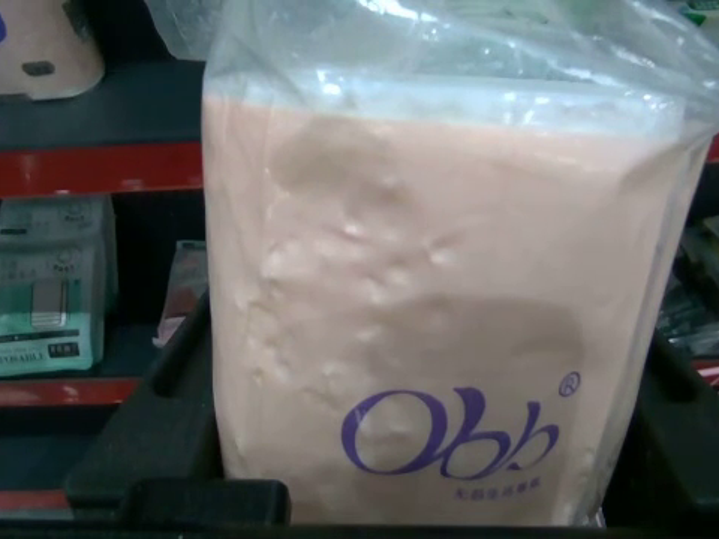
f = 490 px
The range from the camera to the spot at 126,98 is 47.0 cm.
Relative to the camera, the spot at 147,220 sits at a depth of 87.0 cm.
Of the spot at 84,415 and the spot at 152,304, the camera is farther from the spot at 84,415.
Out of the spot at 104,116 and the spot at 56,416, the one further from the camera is the spot at 56,416.
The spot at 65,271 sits 76.6 cm from the camera.
